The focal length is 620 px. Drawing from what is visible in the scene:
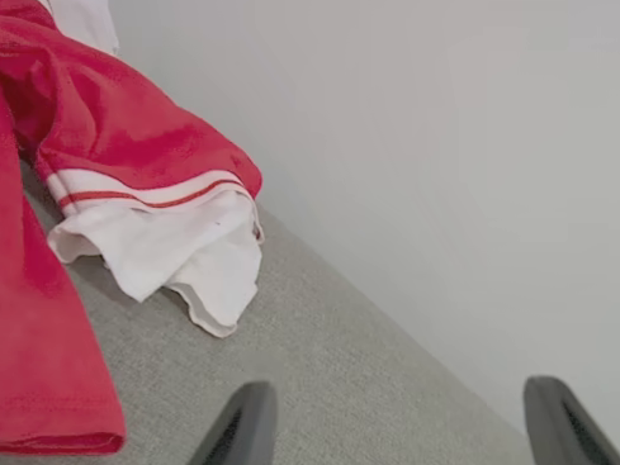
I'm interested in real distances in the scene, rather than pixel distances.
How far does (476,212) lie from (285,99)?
20.0 cm

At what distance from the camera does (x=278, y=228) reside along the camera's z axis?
426 millimetres

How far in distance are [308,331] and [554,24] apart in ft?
1.094

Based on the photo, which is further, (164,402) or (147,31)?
(147,31)

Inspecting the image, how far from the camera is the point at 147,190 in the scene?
311 mm

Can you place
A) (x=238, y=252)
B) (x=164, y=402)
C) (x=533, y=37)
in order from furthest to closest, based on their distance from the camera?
(x=533, y=37)
(x=238, y=252)
(x=164, y=402)

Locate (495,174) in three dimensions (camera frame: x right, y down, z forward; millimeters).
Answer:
(168, -54, 560)

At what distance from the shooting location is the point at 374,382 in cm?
35.8

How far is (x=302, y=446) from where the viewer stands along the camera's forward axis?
0.284 metres

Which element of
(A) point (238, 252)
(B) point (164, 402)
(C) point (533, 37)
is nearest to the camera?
(B) point (164, 402)

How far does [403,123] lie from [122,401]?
382 mm

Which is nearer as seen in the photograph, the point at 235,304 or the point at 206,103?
the point at 235,304

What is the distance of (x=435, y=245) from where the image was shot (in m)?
0.600

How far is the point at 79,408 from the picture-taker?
0.215m

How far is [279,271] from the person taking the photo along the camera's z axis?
1.260 ft

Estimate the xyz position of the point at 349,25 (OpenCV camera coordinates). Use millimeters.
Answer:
(34, -169, 532)

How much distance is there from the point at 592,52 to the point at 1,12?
0.417m

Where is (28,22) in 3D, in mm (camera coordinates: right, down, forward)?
(-142, -107, 353)

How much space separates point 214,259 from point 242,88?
0.286m

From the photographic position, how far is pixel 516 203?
22.35 inches

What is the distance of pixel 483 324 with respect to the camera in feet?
2.059

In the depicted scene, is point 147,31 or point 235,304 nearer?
point 235,304

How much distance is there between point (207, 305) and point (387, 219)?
1.070 ft
